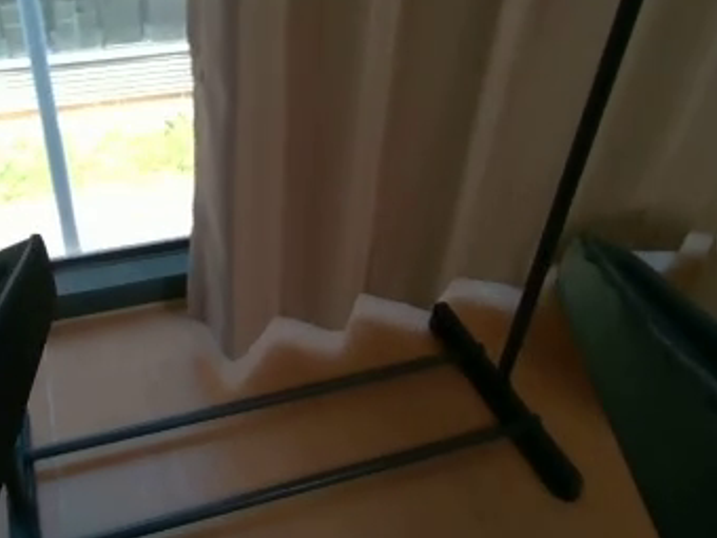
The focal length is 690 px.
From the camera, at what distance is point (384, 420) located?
1.15 m

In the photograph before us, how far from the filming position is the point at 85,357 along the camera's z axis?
45.79 inches

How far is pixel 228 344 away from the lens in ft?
3.75

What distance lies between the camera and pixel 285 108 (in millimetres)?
1006

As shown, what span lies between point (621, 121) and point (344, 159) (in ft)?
1.72

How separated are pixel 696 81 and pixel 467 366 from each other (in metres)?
0.59

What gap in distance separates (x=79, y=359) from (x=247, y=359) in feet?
0.97

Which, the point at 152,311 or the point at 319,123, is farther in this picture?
the point at 152,311

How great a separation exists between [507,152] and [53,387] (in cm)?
86.4

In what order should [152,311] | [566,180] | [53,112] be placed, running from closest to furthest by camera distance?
1. [566,180]
2. [53,112]
3. [152,311]

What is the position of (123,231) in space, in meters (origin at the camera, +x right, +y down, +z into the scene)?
(-0.450, -0.073, 1.275)

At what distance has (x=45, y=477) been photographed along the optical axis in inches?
38.03

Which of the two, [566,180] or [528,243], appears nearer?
[566,180]

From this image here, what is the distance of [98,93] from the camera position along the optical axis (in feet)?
3.61

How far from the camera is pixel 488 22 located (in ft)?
3.30

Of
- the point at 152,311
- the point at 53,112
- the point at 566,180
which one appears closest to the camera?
the point at 566,180

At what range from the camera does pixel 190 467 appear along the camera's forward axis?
1.02m

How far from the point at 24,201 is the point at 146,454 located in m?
0.50

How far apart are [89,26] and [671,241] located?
1.18 meters

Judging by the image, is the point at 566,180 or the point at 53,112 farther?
the point at 53,112

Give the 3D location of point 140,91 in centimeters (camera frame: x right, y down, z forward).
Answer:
(-36.8, -29.8, 113.0)

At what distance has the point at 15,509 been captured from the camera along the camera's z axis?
873 millimetres

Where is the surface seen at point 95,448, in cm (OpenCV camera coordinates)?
(-40.6, 27.8, 101.8)
